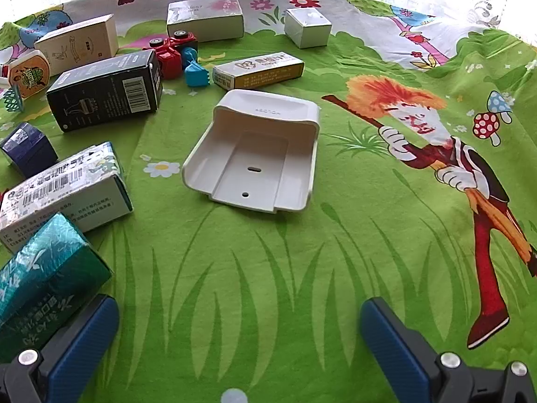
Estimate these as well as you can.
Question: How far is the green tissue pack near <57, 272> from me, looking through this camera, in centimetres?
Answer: 9.3cm

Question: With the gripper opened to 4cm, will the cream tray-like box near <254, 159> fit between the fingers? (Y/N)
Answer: N

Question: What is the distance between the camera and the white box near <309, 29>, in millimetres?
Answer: 267mm

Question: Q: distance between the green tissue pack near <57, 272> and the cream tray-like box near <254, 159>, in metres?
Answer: 0.117m

